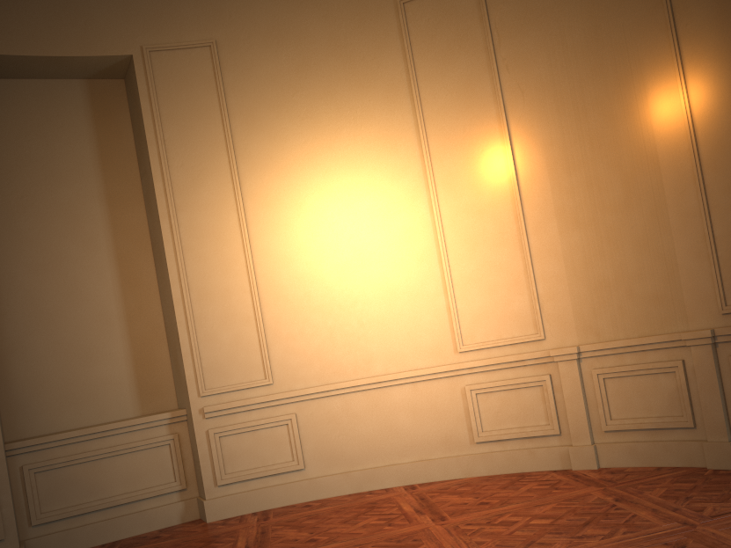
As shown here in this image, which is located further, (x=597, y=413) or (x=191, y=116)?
(x=191, y=116)

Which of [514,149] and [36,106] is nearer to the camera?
[514,149]

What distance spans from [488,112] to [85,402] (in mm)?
3909

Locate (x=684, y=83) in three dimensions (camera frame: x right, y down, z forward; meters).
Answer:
(1.99, -1.19, 4.79)

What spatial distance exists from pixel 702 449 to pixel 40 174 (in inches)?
213

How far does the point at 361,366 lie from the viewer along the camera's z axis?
20.5 feet

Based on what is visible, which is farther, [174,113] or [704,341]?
[174,113]

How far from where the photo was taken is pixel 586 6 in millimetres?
5353

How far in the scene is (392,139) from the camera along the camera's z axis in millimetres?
6242

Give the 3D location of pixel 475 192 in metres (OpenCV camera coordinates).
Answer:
(0.84, -0.63, 5.96)

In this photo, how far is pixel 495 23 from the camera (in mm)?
5845

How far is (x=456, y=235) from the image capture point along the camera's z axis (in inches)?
237

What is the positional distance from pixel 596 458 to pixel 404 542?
1.74 meters

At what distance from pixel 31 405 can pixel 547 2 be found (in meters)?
4.93

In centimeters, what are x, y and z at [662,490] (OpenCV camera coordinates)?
(177, 129, 449)

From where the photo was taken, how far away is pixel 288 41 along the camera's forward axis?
21.3ft

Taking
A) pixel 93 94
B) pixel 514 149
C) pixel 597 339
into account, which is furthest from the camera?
pixel 93 94

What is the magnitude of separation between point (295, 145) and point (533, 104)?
195 cm

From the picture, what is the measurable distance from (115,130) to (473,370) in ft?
11.9

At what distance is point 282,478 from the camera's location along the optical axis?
6.21 m

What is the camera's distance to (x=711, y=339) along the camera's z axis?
15.5ft

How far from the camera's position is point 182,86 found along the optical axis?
644 centimetres

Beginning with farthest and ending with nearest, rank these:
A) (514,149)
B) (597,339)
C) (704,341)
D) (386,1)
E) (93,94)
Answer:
(93,94), (386,1), (514,149), (597,339), (704,341)
